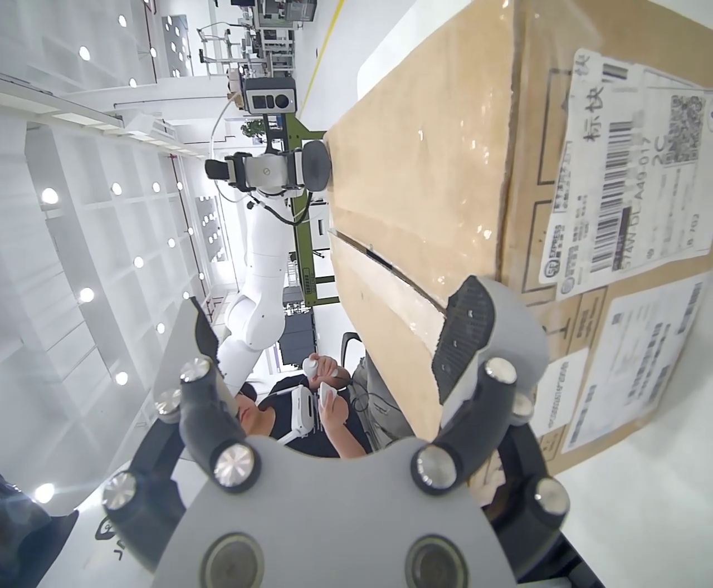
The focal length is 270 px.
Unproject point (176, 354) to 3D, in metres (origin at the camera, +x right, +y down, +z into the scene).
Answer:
(-0.058, 0.024, 0.089)

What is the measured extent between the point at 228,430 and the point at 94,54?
264.69 inches

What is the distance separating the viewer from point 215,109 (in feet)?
16.229

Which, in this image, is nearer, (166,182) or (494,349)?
(494,349)

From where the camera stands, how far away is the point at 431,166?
120 mm

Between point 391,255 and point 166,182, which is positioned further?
point 166,182

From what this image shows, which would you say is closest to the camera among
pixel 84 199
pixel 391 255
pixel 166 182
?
pixel 391 255

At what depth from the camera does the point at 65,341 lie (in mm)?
3524

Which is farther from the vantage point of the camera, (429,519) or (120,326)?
(120,326)

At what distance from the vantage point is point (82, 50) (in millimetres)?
3562

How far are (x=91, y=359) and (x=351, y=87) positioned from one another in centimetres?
519.0

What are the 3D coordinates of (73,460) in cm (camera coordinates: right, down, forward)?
(-372.8, 242.0, 326.4)

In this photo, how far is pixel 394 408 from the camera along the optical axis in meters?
0.822

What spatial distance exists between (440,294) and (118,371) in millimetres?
5912

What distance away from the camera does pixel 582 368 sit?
0.386 ft

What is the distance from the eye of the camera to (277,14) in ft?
11.235

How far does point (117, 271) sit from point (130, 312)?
0.764 metres

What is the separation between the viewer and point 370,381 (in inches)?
33.41

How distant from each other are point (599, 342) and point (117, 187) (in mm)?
6533

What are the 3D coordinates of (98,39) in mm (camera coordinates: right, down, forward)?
(-4154, -4096, 3870)

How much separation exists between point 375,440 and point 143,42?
8024 mm

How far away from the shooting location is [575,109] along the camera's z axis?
2.90 inches

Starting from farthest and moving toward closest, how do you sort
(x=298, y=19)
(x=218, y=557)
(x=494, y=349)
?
(x=298, y=19) > (x=494, y=349) > (x=218, y=557)
